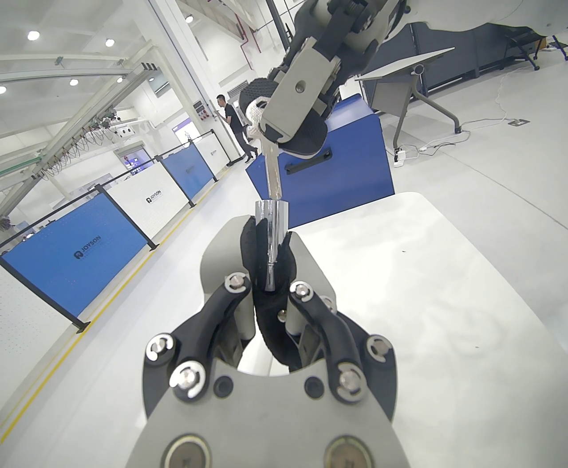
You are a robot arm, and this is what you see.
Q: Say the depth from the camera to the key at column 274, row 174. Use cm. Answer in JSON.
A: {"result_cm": 12.5}
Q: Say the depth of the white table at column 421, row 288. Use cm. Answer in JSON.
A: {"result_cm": 33.8}
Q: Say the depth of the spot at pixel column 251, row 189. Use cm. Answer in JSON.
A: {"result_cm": 359.2}
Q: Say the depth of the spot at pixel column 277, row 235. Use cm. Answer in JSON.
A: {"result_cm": 11.6}
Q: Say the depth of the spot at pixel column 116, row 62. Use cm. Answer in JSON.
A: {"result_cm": 405.8}
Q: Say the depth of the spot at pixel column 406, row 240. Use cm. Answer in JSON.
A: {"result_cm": 43.3}
